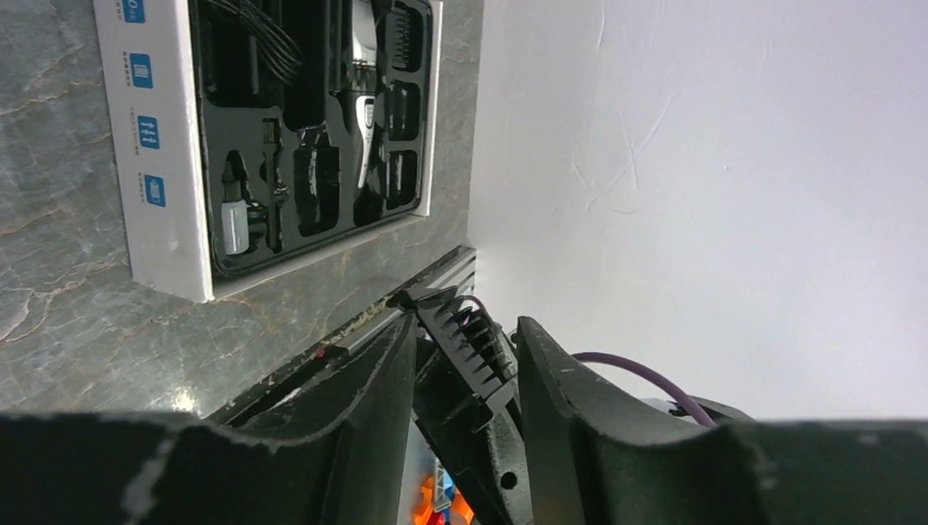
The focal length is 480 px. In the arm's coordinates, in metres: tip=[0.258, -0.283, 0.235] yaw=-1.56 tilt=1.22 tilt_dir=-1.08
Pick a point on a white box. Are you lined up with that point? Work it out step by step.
White box: at (143, 26)
Going straight down, the gripper lands at: (34, 227)
Offset right in the picture ≈ 0.053 m
Offset up in the picture ≈ 0.088 m
Picture right, in the arm's axes = (cos(yaw), sin(yaw)) = (cos(-1.56), sin(-1.56)) = (0.011, -1.000)
Picture up, in the arm's axes = (-sin(yaw), cos(yaw)) = (1.000, 0.011)
Move = offset right × picture right + offset up × picture up = 0.053 × (0.011, -1.000) + 0.088 × (1.000, 0.011) = (0.089, -0.052) m
Target = tip + move = (0.258, -0.283) + (0.089, -0.052) = (0.347, -0.335) m
Length of the move = √(0.089² + (-0.052)²) = 0.103 m
Lined up (within 0.02 m)? 0.103 ≥ 0.02, so no
